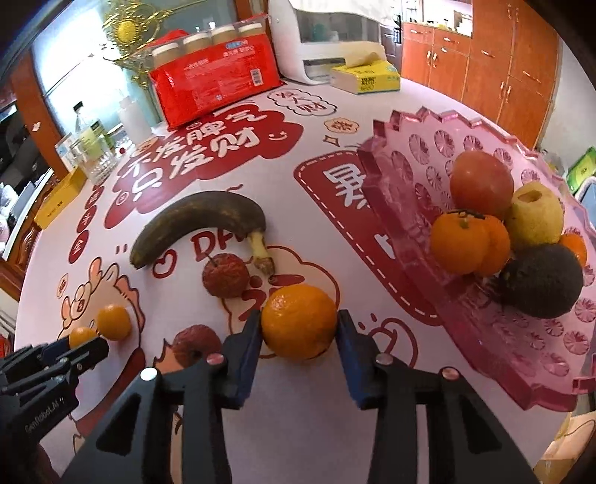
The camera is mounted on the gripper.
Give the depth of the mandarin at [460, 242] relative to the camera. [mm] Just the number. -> 101
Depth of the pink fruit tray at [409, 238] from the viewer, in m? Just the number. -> 0.089
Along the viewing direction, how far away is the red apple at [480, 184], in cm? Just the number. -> 12.5
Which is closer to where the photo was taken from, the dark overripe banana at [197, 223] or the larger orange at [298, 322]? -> larger orange
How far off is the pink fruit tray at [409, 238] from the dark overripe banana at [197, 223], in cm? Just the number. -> 16.8
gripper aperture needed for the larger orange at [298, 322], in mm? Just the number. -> 37
